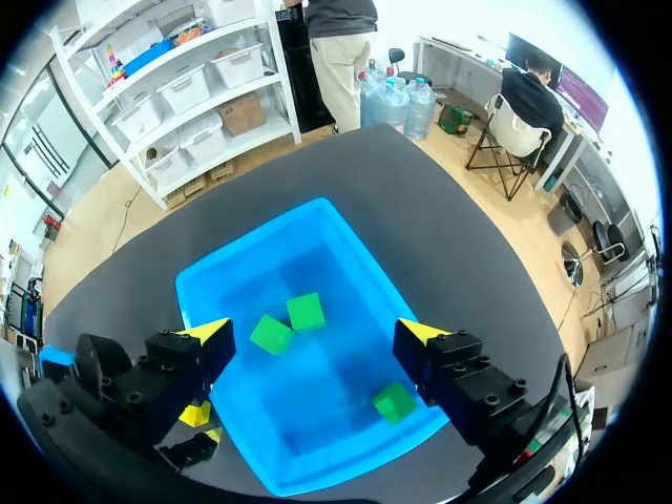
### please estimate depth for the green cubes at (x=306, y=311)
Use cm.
19.5 centimeters.

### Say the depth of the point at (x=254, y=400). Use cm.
18.3 centimeters.

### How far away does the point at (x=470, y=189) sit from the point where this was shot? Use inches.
45.7 inches.

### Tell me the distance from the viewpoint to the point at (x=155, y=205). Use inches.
53.1 inches.

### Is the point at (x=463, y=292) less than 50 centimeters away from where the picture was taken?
Yes.

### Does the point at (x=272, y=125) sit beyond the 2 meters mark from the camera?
No.

